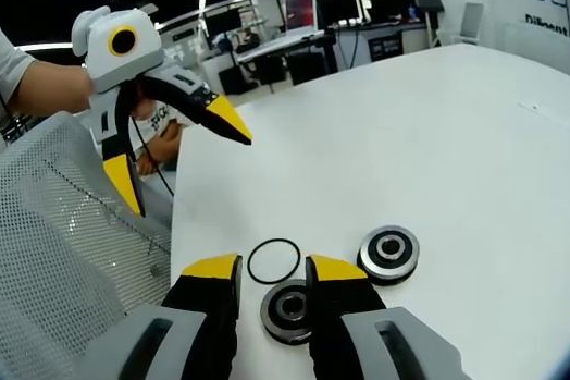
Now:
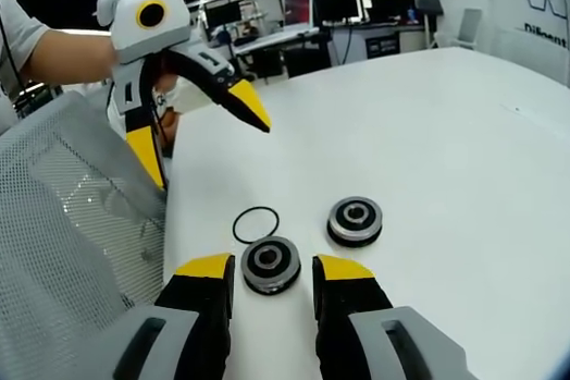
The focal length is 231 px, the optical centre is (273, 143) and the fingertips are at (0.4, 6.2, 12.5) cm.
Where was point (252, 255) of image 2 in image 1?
[274, 302]
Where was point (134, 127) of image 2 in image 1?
[110, 156]
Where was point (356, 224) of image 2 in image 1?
[391, 261]
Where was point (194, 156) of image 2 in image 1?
[194, 173]
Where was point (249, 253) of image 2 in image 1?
[270, 299]
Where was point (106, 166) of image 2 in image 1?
[98, 191]
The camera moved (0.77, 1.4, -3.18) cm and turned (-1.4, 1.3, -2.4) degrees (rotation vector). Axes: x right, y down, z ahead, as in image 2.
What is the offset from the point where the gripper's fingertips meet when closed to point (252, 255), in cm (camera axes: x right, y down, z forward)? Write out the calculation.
Same point in image 1: (274, 302)
Lens distortion: too large to triangulate
Depth ≈ 14.9 cm
Right of the camera ≈ -1.5 cm
Down from the camera ≈ 7.9 cm
From the fingertips = (right, down, depth) - fingertips = (-1.5, 7.9, 14.9) - (0.4, 6.2, 12.5) = (-1.9, 1.7, 2.4) cm
Would the fingertips close on that exact spot? no
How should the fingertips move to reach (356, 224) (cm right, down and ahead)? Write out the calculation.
Same point in image 1: (391, 261)
Lens distortion: too large to triangulate
Depth ≈ 15.3 cm
Right of the camera ≈ 6.0 cm
Down from the camera ≈ 5.9 cm
From the fingertips = (right, down, depth) - fingertips = (6.0, 5.9, 15.3) - (0.4, 6.2, 12.5) = (5.6, -0.3, 2.8) cm
Would the fingertips close on that exact spot? no
